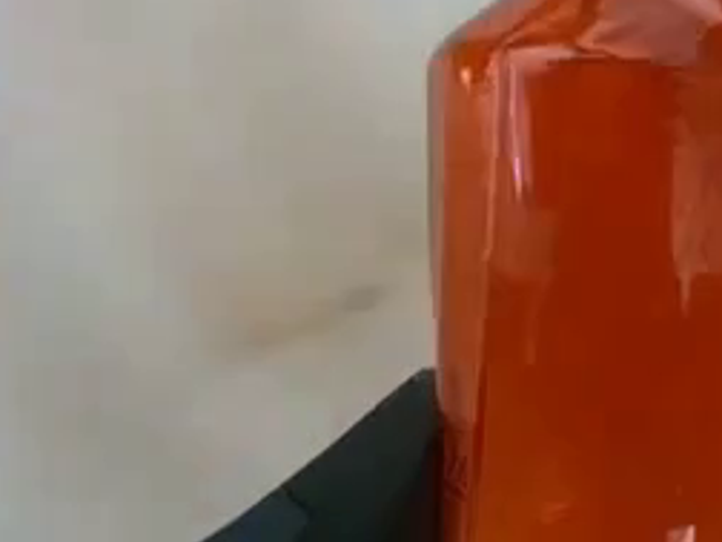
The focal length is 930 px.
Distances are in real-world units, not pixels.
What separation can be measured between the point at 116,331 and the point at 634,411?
0.359 ft

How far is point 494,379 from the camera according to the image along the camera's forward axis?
80 mm

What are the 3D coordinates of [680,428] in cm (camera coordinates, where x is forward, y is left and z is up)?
(7.6, -2.7, -1.3)

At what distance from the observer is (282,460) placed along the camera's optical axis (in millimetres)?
163

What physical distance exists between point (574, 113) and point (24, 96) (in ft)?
0.379

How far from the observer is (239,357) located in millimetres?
162

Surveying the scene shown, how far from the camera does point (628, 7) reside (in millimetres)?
74

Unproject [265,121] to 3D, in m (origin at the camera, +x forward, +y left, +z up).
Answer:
(0.156, 0.015, 0.024)

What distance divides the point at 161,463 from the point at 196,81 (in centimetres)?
6.5

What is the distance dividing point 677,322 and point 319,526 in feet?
0.107

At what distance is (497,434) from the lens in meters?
0.081

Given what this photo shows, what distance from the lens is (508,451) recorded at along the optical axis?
80mm

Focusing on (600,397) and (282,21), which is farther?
(282,21)

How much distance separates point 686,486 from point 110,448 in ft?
0.380

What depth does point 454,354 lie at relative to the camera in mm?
84

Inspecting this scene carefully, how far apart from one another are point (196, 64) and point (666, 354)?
0.105 m

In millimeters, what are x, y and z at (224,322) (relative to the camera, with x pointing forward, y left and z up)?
(161, 22, -9)

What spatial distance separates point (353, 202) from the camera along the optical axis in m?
0.154

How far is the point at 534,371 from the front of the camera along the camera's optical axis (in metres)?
0.078

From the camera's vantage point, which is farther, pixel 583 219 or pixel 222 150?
pixel 222 150

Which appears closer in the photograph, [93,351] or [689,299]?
[689,299]
